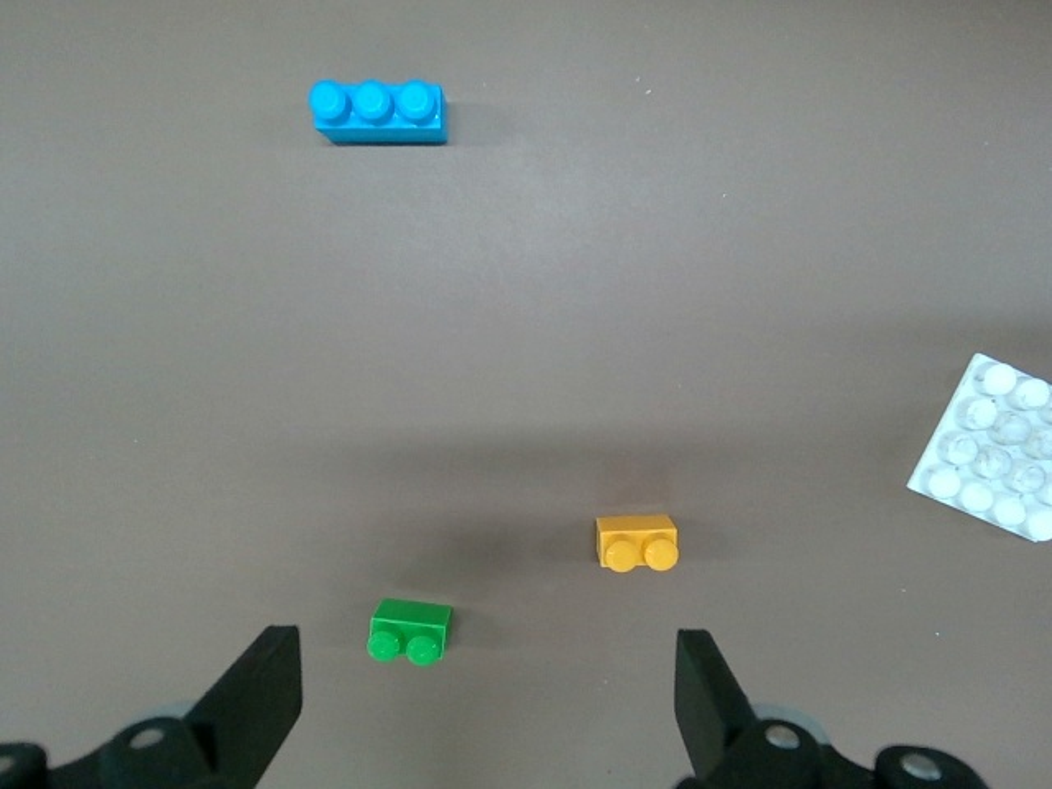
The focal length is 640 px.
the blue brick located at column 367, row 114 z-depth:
46 centimetres.
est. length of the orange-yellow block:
6 centimetres.
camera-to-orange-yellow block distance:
51 centimetres.
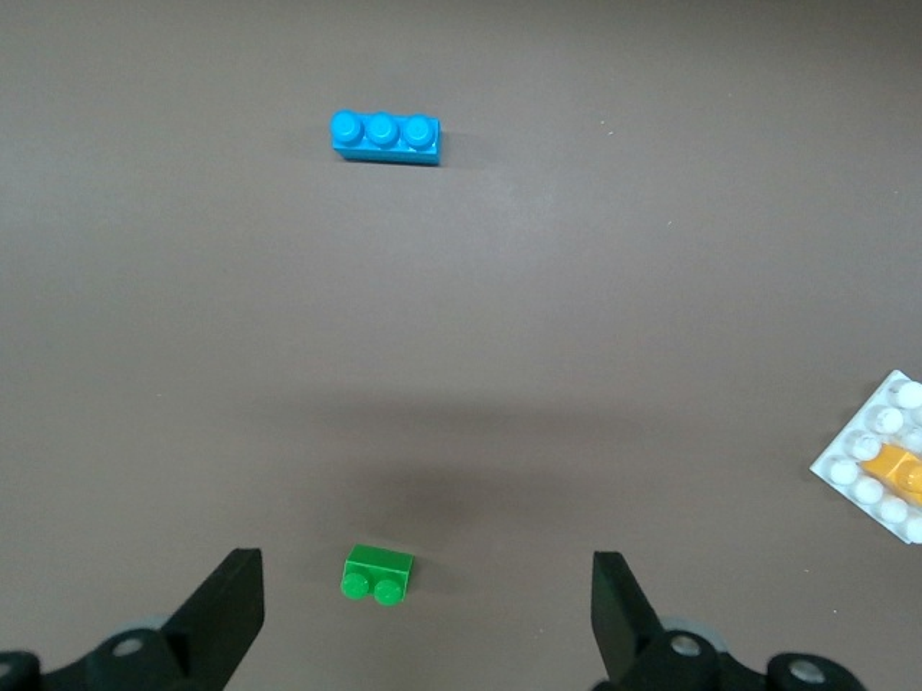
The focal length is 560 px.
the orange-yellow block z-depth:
51 centimetres.
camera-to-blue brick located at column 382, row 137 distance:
49 centimetres.
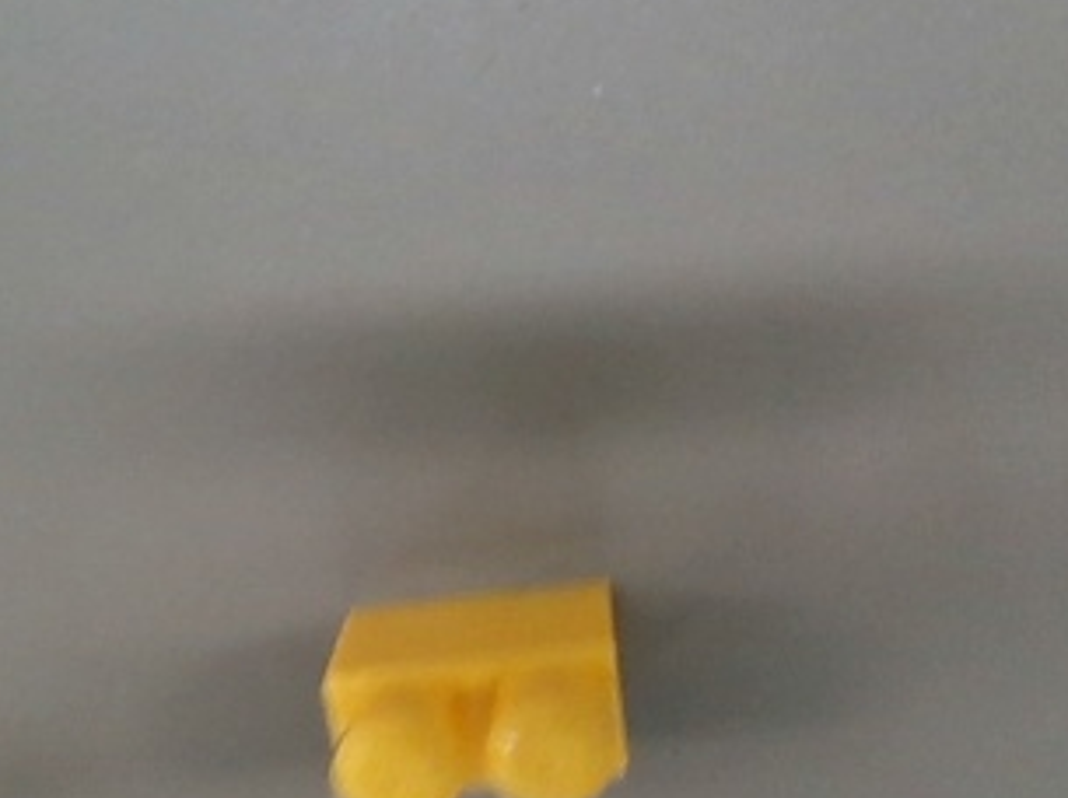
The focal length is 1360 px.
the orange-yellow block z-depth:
29 centimetres.
